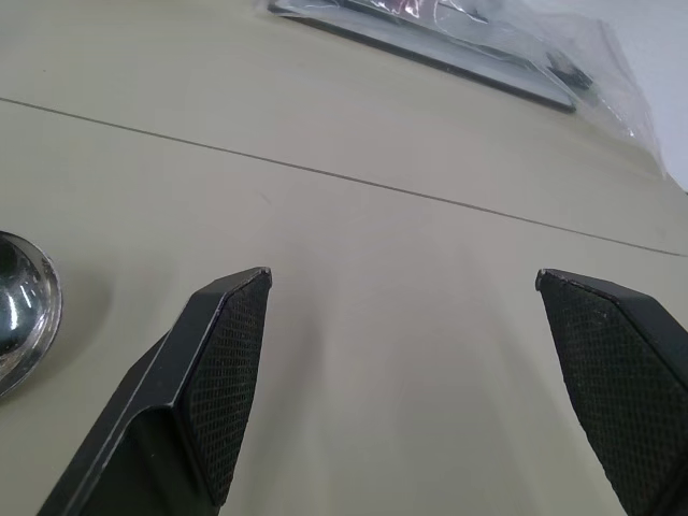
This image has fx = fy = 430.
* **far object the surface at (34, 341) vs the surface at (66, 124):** The surface at (66, 124)
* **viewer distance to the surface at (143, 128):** 193 mm
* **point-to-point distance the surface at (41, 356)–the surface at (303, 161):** 144 mm
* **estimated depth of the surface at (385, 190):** 228 mm
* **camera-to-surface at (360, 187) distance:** 223 mm
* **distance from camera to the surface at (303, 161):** 217 mm
